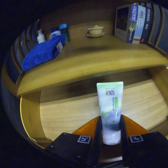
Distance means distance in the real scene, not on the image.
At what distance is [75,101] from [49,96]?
17.1 cm

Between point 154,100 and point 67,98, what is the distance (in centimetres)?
40.4

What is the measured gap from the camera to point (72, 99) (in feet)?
1.13

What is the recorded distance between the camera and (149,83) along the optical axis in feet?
0.87

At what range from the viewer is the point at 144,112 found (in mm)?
216

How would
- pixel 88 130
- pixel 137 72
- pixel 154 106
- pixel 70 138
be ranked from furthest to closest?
pixel 137 72 > pixel 154 106 > pixel 88 130 > pixel 70 138

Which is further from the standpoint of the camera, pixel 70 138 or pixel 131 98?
pixel 131 98

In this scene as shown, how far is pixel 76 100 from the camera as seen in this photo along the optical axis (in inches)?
13.17

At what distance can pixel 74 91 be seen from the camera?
1.191ft

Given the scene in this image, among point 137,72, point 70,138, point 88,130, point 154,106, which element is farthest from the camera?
point 137,72

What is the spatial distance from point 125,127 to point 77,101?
268mm

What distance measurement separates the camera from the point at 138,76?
0.991ft

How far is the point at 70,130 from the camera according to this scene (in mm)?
271

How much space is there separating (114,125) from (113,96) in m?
0.06

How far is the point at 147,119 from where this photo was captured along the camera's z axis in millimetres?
196

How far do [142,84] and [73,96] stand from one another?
1.076 ft

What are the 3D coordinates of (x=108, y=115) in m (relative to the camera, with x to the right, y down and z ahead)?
(0.035, 0.057, 0.107)

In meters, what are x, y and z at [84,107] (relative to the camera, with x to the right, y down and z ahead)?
(-0.004, 0.109, 0.310)

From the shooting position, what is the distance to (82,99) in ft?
1.08

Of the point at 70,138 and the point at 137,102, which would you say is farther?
the point at 137,102

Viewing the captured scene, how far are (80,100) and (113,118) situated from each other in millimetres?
236

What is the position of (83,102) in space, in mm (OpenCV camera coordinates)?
(-7, 91, 321)
